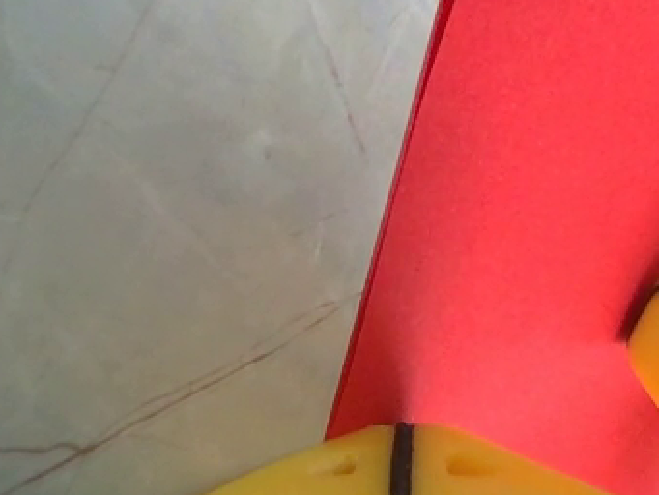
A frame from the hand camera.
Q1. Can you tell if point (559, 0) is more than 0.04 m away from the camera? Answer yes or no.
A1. Yes

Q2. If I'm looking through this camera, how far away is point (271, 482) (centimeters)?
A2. Around 7.7 cm

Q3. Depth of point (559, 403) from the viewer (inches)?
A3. Around 4.8 in

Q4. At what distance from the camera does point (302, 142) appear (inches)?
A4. Around 2.5 in

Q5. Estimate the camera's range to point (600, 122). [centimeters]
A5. Around 9.0 cm

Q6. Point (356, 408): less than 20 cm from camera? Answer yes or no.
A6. Yes

